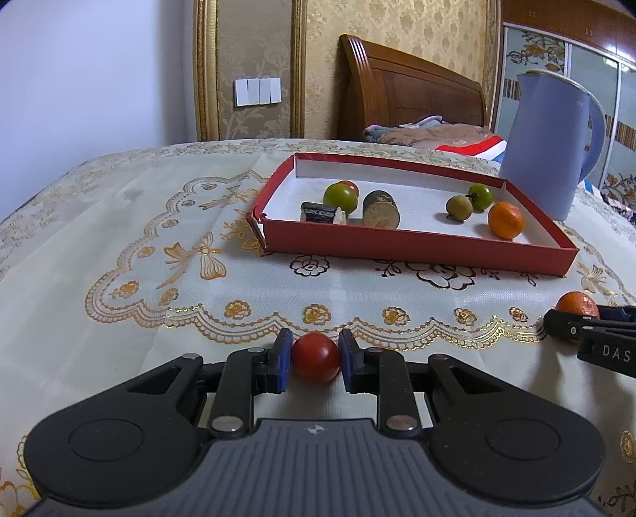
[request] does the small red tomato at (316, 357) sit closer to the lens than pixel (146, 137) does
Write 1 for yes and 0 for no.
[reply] 1
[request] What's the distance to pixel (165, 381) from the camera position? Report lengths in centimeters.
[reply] 8.1 cm
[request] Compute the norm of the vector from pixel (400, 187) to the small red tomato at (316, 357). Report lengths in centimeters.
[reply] 31.6 cm
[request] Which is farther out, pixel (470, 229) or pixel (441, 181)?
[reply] Pixel (441, 181)
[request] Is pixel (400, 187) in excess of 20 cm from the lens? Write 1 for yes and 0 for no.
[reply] 1
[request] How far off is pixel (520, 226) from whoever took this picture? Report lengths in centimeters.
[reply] 27.3 cm
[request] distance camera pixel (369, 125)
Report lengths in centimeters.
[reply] 113.5 cm
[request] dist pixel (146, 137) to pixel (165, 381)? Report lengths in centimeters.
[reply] 93.4 cm
